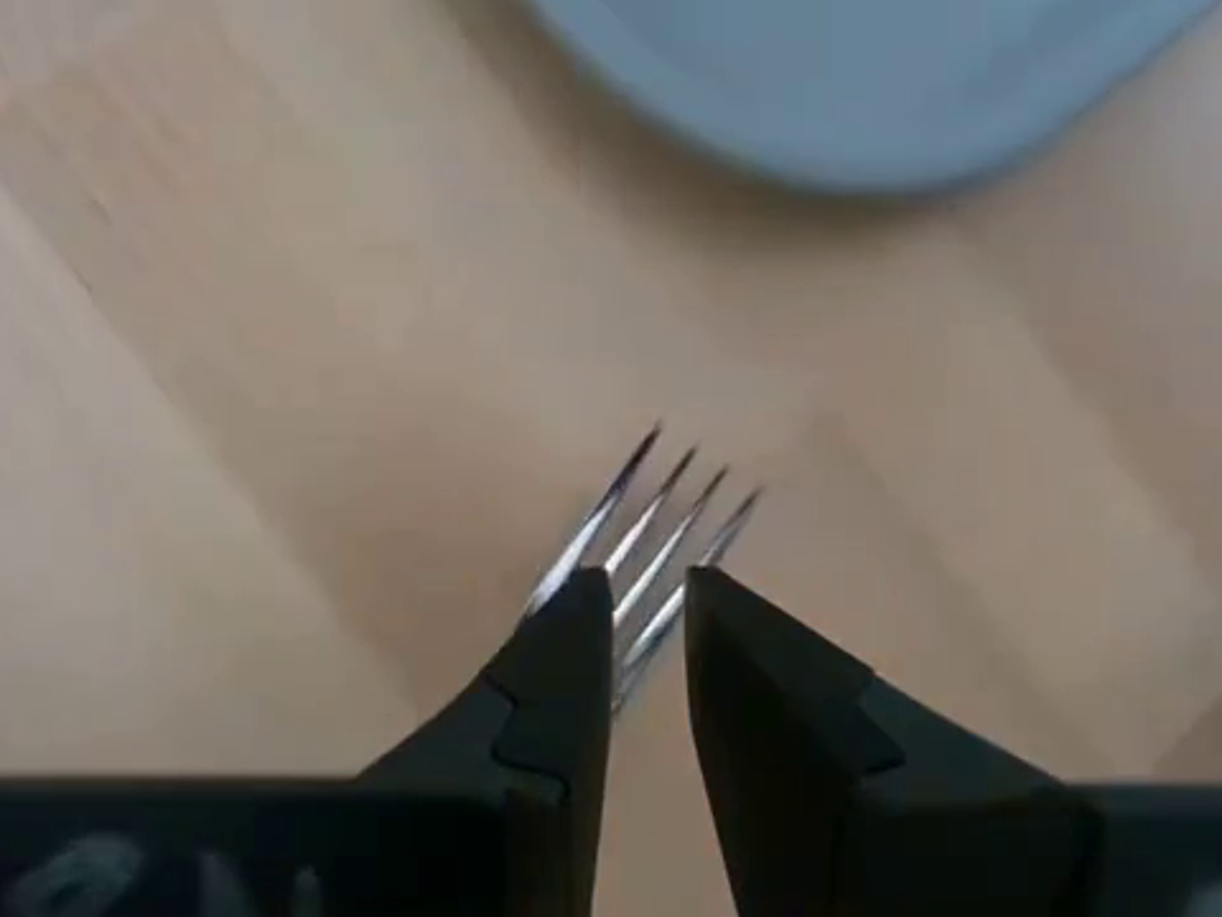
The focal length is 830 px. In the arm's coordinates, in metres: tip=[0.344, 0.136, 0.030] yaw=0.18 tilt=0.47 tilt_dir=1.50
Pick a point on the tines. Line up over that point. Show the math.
Tines: at (655, 510)
Going straight down, the gripper lands at: (605, 576)
Error right in the picture ≈ 0.010 m
Error up in the picture ≈ 0.012 m
Picture right, in the arm's axes = (cos(yaw), sin(yaw)) = (cos(0.18), sin(0.18)) = (0.984, 0.179)
Picture up, in the arm's axes = (-sin(yaw), cos(yaw)) = (-0.179, 0.984)
Move = error right × picture right + error up × picture up = 0.010 × (0.984, 0.179) + 0.012 × (-0.179, 0.984) = (0.008, 0.014) m
Target = tip + move = (0.344, 0.136) + (0.008, 0.014) = (0.352, 0.150) m
Length of the move = √(0.008² + 0.014²) = 0.016 m
Lined up before moving (within 0.02 m)? 0.016 < 0.02, so yes
